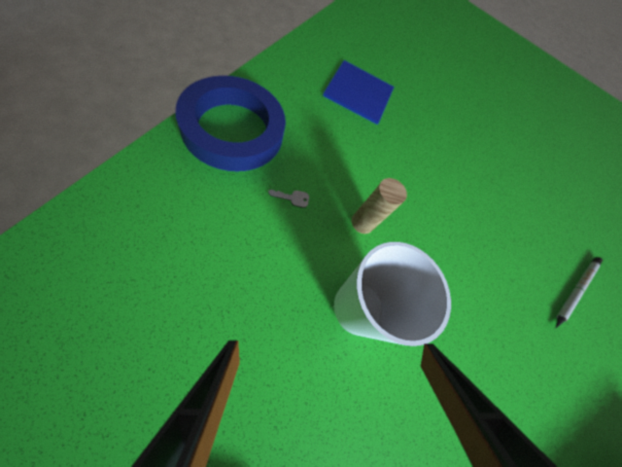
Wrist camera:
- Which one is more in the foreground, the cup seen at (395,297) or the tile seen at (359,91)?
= cup
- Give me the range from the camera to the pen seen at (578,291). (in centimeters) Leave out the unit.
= 33
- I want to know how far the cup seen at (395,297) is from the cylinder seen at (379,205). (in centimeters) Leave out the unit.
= 8
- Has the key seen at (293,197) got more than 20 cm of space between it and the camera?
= yep
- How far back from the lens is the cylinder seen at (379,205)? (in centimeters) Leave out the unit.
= 25
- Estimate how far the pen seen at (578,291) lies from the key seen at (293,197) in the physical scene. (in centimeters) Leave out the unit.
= 36
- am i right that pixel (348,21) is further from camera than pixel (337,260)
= yep
